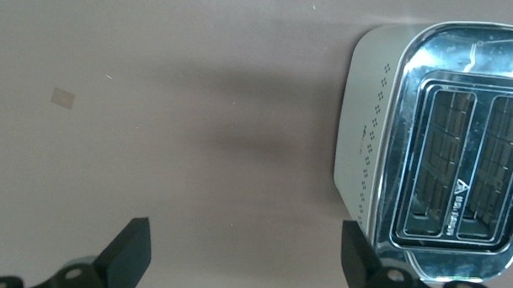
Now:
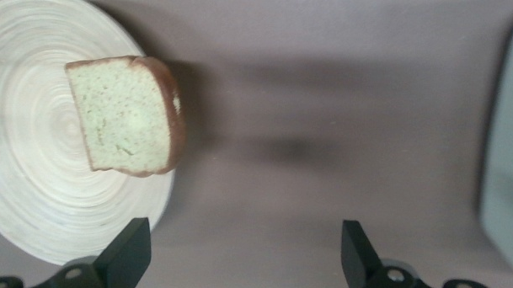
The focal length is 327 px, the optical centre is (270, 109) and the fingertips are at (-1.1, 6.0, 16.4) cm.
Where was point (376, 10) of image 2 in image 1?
[268, 22]
